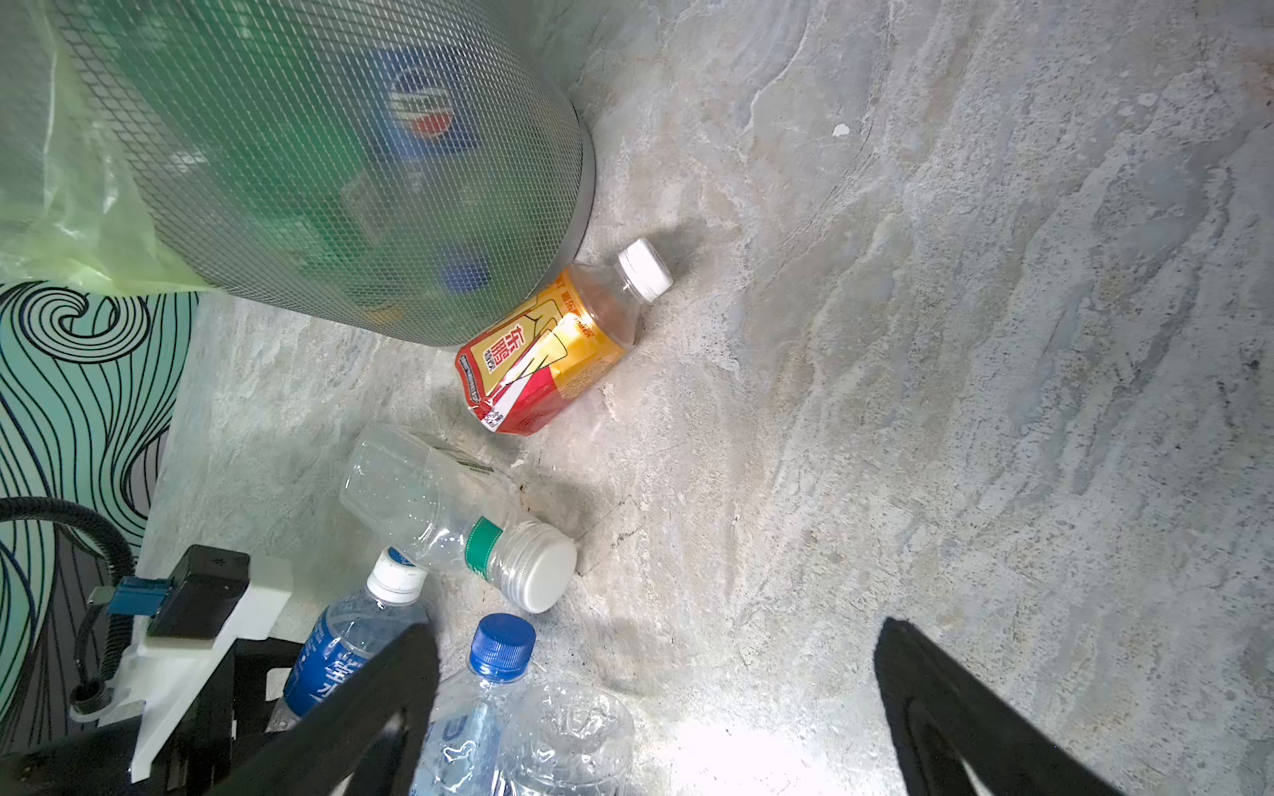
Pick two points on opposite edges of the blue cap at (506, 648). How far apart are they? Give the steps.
True size ≈ 3.1 cm
Edge pixels: (473, 639), (530, 656)
Apparent size = √((530 - 473)² + (656 - 639)²) = 59 px
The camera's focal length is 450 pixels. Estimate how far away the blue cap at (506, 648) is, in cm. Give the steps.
Distance = focal length · true size / apparent size = 450 · 3.1 / 59 = 23.6 cm
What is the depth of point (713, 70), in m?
0.294
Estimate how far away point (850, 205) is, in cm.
23.7
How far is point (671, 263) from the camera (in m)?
0.279
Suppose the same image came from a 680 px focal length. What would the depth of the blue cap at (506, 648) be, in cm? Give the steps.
Distance = focal length · true size / apparent size = 680 · 3.1 / 59 = 35.7 cm
